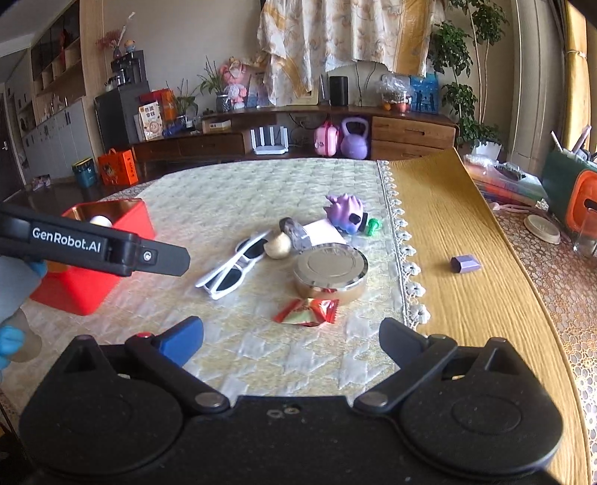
the yellow runner at pixel (459, 231) to the purple toy at pixel (345, 213) straight line	18.1 cm
the spot at pixel (231, 20) distance from lens	148.2 cm
the small purple box at pixel (465, 263) distance to camera	27.0 cm
front-most of the red candy wrapper at pixel (308, 312), the yellow runner at pixel (459, 231)	the red candy wrapper
deeper object, the spot at pixel (302, 269) vs the beige ball at pixel (279, 246)	the beige ball at pixel (279, 246)
the round metal tin at pixel (330, 272)–the red candy wrapper at pixel (308, 312) distance	5.0 cm
